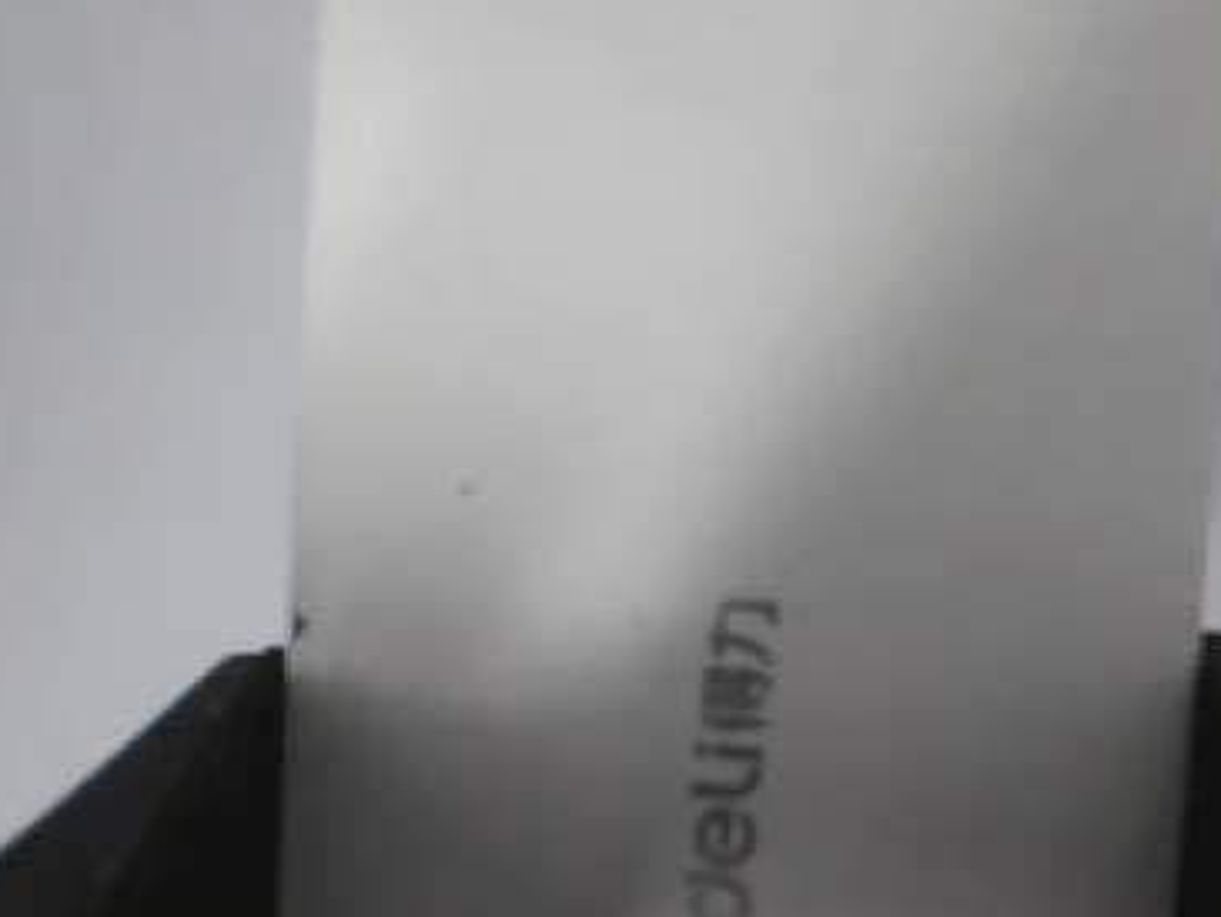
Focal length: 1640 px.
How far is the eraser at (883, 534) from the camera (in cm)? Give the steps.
Actual size ~ 5.9 cm
Edge pixels: (297, 509), (1203, 549)
Size in the image = sqrt((1203 - 297)**2 + (549 - 509)**2) = 907 px
Distance from the camera = focal length * actual size / size in the image = 1640 * 5.9 / 907 = 10.7 cm
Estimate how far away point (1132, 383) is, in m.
0.106
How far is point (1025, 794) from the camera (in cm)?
10.6
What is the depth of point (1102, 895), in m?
0.107
